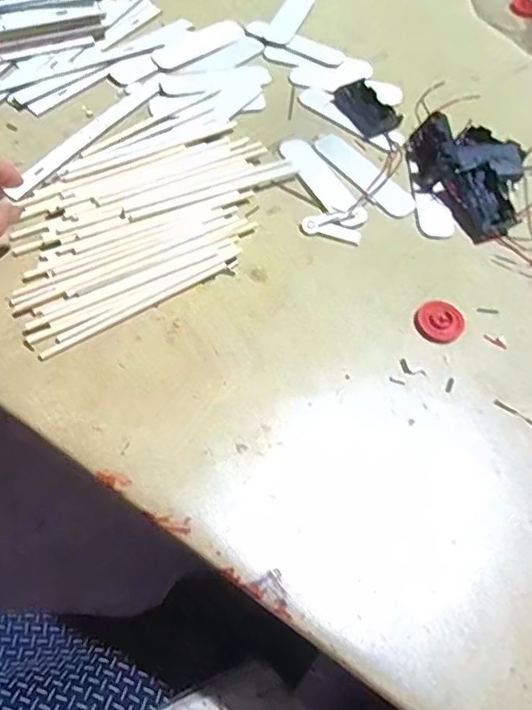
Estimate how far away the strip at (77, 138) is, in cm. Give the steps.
Opposite edges: (7, 197), (160, 80)
Physical size: about 16.5 cm
Apparent size = sqrt((160 - 7)^2 + (197 - 80)^2) = 193 px
Focal length: about 550 px
Distance from the camera = focal length * physical size / apparent size = 550 * 16.5 / 193 = 47.0 cm
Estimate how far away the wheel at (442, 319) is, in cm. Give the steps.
Opposite edges: (413, 321), (465, 321)
Physical size: about 3.8 cm
Apparent size = 465 - 413 = 52 px
Distance from the camera = focal length * physical size / apparent size = 550 * 3.8 / 52 = 40.2 cm
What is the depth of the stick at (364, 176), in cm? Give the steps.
Opposite edges: (318, 138), (411, 214)
Physical size: about 10.2 cm
Apparent size = sqrt((411 - 318)^2 + (214 - 138)^2) = 120 px
Distance from the camera = focal length * physical size / apparent size = 550 * 10.2 / 120 = 46.8 cm
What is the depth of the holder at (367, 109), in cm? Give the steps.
Opposite edges: (343, 86), (388, 133)
Physical size: about 5.9 cm
Apparent size = sqrt((388 - 343)^2 + (133 - 86)^2) = 65 px
Distance from the camera = focal length * physical size / apparent size = 550 * 5.9 / 65 = 49.9 cm
